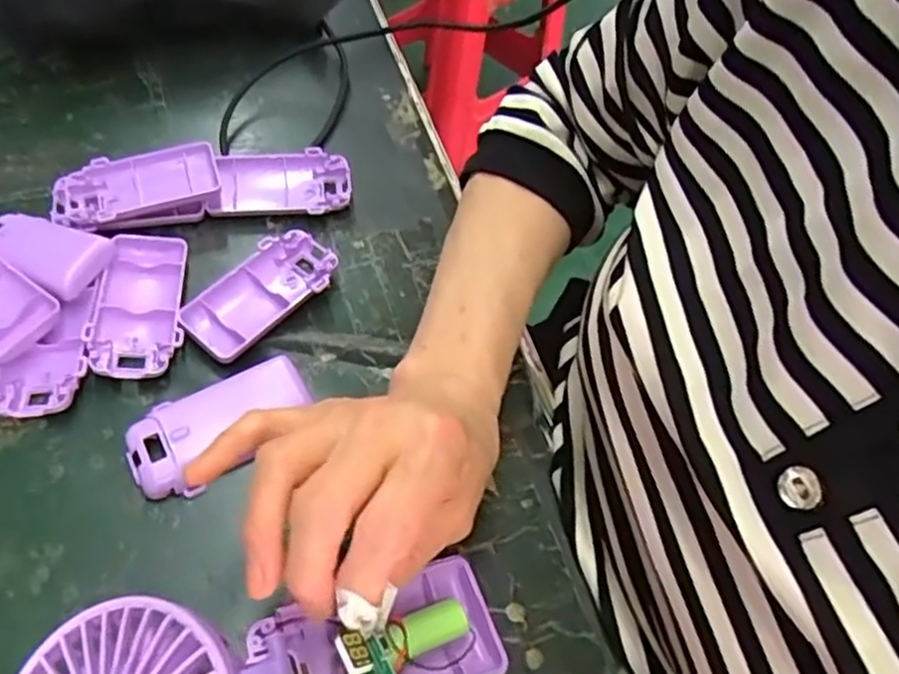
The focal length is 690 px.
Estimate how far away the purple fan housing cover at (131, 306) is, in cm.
39.6
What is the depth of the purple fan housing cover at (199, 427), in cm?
35.4
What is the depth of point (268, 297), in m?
0.395
